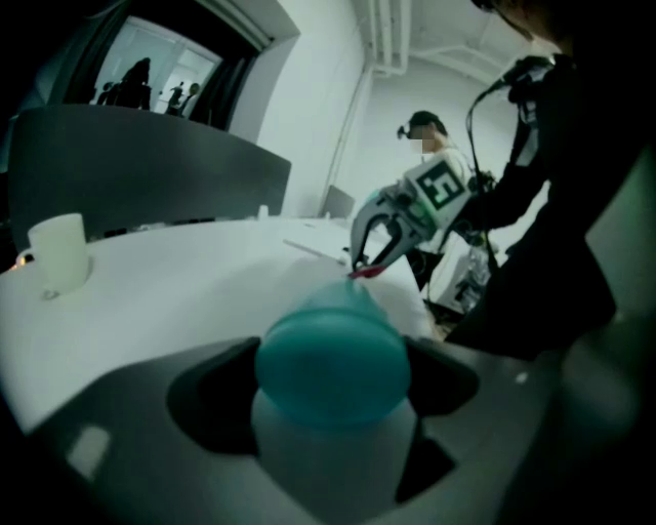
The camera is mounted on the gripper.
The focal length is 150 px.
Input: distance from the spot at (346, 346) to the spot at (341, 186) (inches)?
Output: ~72.2 in
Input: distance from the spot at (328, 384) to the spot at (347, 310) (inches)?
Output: ~1.8 in
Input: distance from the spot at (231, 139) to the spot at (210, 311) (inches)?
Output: ~17.1 in
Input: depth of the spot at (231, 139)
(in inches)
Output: ~11.9 in
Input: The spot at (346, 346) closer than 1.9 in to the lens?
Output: no
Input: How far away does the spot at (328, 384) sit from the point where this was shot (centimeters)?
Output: ~7.7 cm
